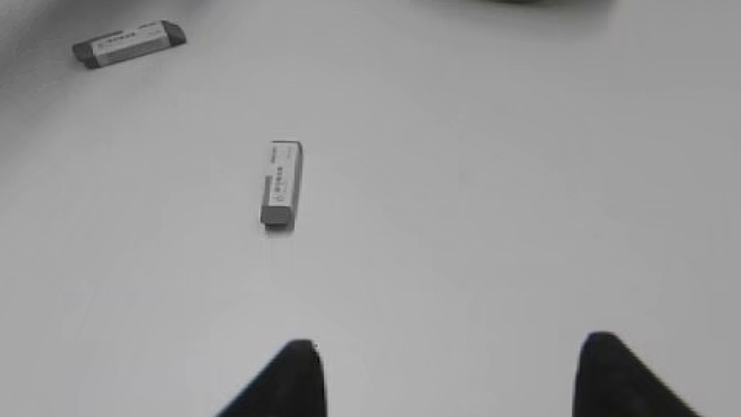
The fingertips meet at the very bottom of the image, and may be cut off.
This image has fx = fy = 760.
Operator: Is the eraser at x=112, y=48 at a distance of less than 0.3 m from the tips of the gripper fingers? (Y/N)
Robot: N.
